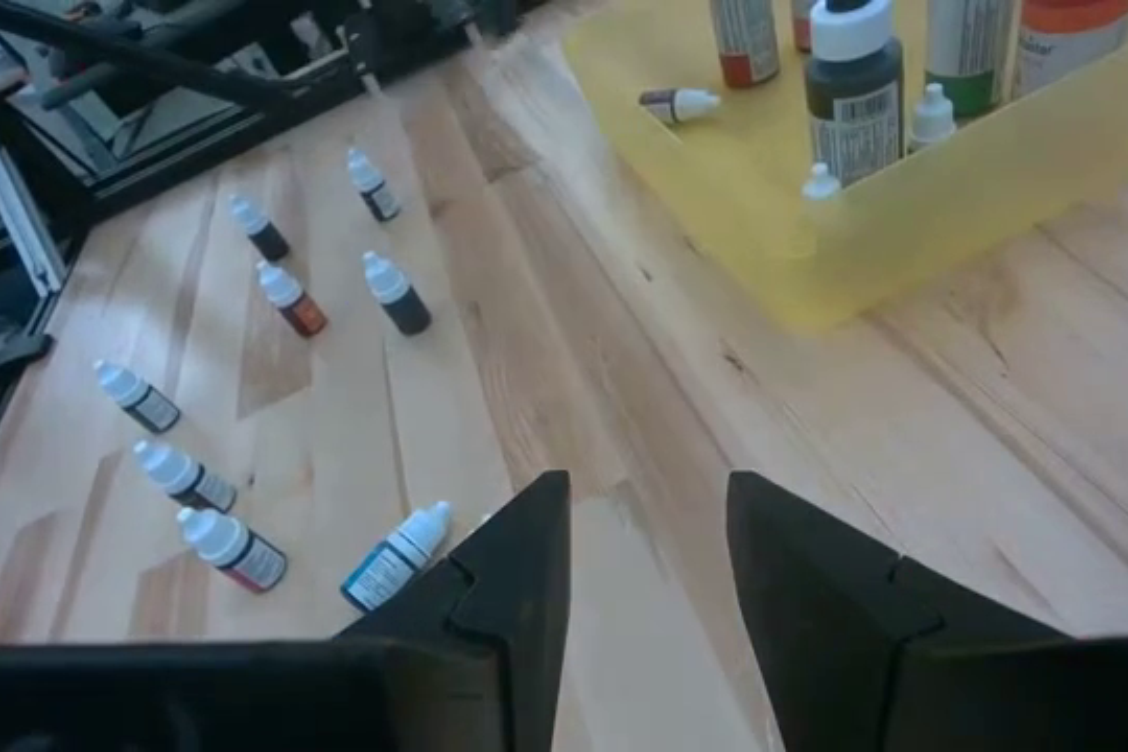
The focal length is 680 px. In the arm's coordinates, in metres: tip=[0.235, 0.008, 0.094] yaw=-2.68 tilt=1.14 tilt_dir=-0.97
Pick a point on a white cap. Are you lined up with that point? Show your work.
White cap: pixel (844, 44)
Where the gripper would land if lowered straight down: (743, 713)
Error right in the picture ~ 0.077 m
Error up in the picture ~ 0.188 m
Picture right, in the arm's axes = (cos(yaw), sin(yaw)) = (cos(-2.68), sin(-2.68)) = (-0.895, -0.445)
Picture up, in the arm's axes = (-sin(yaw), cos(yaw)) = (0.445, -0.895)
Move = error right * picture right + error up * picture up = 0.077 * (-0.895, -0.445) + 0.188 * (0.445, -0.895) = (0.015, -0.203) m
Target = tip + move = (0.235, 0.008) + (0.015, -0.203) = (0.250, -0.195) m
Distance to move = sqrt(0.015**2 + (-0.203)**2) = 0.204 m
Lined up (within 0.02 m)? 0.204 >= 0.02, so no
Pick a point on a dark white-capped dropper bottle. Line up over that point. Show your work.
Dark white-capped dropper bottle: pixel (389, 285)
Where the gripper would land if lowered straight down: (743, 713)
Error right in the picture ~ -0.140 m
Error up in the picture ~ 0.205 m
Picture right, in the arm's axes = (cos(yaw), sin(yaw)) = (cos(-2.68), sin(-2.68)) = (-0.895, -0.445)
Picture up, in the arm's axes = (-sin(yaw), cos(yaw)) = (0.445, -0.895)
Move = error right * picture right + error up * picture up = -0.140 * (-0.895, -0.445) + 0.205 * (0.445, -0.895) = (0.217, -0.121) m
Target = tip + move = (0.235, 0.008) + (0.217, -0.121) = (0.452, -0.113) m
Distance to move = sqrt(0.217**2 + (-0.121)**2) = 0.248 m
Already lined up (within 0.02 m)? 0.248 >= 0.02, so no
